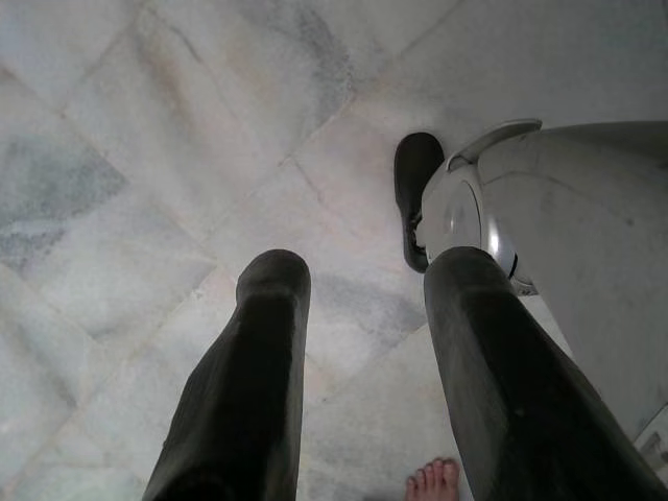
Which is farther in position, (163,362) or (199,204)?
(163,362)

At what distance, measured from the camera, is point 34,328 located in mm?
665

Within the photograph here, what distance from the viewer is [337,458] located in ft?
2.23

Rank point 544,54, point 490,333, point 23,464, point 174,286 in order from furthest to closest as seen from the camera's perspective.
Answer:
point 23,464
point 174,286
point 544,54
point 490,333

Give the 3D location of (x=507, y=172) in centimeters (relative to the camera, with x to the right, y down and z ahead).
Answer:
(7.7, -3.5, 19.2)

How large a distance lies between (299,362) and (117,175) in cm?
62.2

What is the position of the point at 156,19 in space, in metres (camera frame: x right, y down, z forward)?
(-0.237, -0.300, 0.551)

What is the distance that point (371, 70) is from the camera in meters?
0.55

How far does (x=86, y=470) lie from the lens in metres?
0.72

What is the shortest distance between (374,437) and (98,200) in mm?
550

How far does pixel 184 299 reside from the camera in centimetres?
63.8

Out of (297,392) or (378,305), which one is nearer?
(297,392)

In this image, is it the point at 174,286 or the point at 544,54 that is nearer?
the point at 544,54

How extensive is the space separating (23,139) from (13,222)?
126 millimetres

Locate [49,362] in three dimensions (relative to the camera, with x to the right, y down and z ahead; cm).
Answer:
(-46.2, 18.3, 67.7)

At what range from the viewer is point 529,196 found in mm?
171

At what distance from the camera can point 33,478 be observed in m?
0.73

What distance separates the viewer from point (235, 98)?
567 millimetres

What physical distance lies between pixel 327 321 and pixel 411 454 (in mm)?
261

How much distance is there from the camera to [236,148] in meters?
0.58

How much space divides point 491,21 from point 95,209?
602mm

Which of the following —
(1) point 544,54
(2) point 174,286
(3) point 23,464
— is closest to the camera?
(1) point 544,54

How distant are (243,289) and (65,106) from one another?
2.113 ft
